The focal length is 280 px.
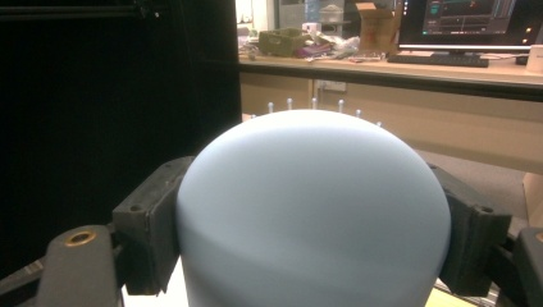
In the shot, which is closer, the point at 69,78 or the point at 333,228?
the point at 333,228

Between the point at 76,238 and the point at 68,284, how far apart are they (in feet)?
0.052

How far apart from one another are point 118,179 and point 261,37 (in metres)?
1.208

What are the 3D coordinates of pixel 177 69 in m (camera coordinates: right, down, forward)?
(-0.459, -0.411, 1.360)

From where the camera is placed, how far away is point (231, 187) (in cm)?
7.3

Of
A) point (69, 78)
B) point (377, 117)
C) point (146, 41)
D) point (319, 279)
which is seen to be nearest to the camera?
point (319, 279)

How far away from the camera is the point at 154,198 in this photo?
0.245ft

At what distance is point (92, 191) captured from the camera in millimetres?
1139

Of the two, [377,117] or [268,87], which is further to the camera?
[268,87]

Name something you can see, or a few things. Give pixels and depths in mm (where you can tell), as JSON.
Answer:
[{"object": "cardboard box", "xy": [374, 18], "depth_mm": 1512}, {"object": "keyboard", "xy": [441, 59], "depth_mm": 1428}, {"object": "monitor", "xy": [474, 23], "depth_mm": 1406}, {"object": "long desk", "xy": [410, 68]}]

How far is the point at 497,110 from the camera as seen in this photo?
48.37 inches

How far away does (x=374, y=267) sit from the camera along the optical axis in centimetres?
6.8

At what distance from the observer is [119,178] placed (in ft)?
4.048

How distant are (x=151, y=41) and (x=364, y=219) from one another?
1.386 m

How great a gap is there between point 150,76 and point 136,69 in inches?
2.66

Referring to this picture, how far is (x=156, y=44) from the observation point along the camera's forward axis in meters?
1.249

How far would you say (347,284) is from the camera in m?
0.068

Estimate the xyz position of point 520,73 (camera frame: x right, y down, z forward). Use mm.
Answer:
(980, -314, 1087)
